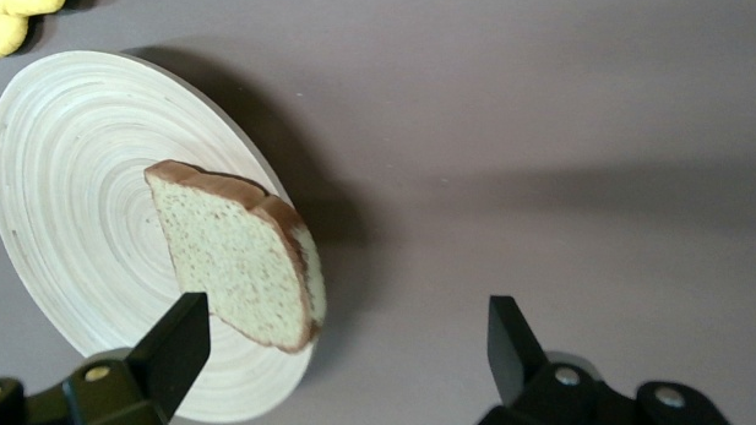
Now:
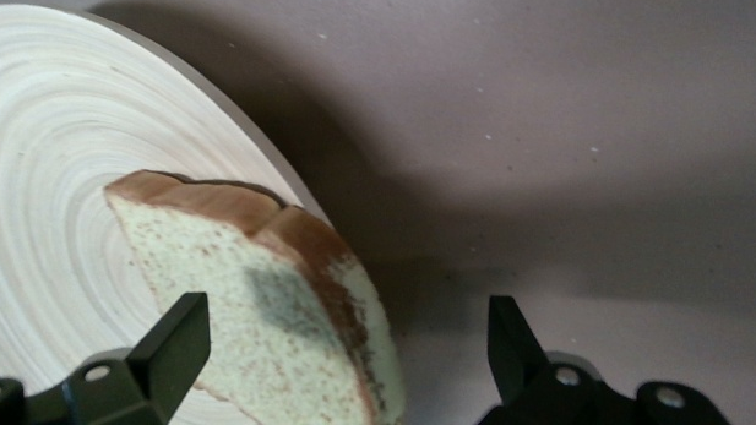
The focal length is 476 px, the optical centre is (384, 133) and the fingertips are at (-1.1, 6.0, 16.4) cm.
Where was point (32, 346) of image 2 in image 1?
[58, 275]
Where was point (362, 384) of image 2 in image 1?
[303, 294]
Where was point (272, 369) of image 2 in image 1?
[249, 288]
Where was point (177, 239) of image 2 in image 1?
[196, 207]
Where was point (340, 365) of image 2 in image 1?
[291, 283]
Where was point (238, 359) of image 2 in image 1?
[226, 284]
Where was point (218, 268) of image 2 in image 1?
[223, 227]
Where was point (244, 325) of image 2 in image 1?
[235, 261]
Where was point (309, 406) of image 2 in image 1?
[270, 310]
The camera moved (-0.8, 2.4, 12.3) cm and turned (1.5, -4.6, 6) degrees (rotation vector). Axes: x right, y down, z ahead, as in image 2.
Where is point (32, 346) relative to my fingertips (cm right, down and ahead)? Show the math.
In image 1: (58, 275)
Lens distortion: small
With the camera's turn undone = (58, 275) rotated by (-1.5, 4.6, -6) degrees = (125, 312)
Shift in x = 125 − 32 = 93 px
Pixels from centre = 125 − 384 = -259 px
Depth = (focal length × move right − pixels from centre × move ahead) ÷ shift = (476 × (-0.8) − (-259) × 12.3) ÷ 93 = (-380.8 − (-3185.7)) ÷ 93 = 2804.9 ÷ 93 = 30.2 cm
Right of the camera ≈ -22.6 cm
Down from the camera ≈ 13.7 cm
Offset = (right, down, depth) − fingertips = (-22.6, 13.7, 30.2) − (-1.1, 6.0, 16.4) = (-21.5, 7.7, 13.8) cm
Between the fingers? no
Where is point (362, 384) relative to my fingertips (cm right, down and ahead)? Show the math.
In image 1: (303, 294)
Lens distortion: small
With the camera's turn undone = (303, 294) rotated by (-1.5, 4.6, -6) degrees = (359, 312)
Shift in y = 312 − 384 = -72 px
Pixels from centre = 312 − 133 = 179 px
Depth = (focal length × move down − pixels from centre × move ahead) ÷ shift = (476 × 2.4 − 179 × 12.3) ÷ (-72) = (1142.4 − 2201.7) ÷ (-72) = -1059.3 ÷ (-72) = 14.7 cm
Right of the camera = (x − centre x) × depth ÷ focal length = (362 − 384) × 14.7 ÷ 476 = -0.7 cm
Down from the camera = (y − centre y) × depth ÷ focal length = (384 − 133) × 14.7 ÷ 476 = 7.8 cm
Offset = (right, down, depth) − fingertips = (-0.7, 7.8, 14.7) − (-1.1, 6.0, 16.4) = (0.4, 1.8, -1.7) cm
Between the fingers? maybe
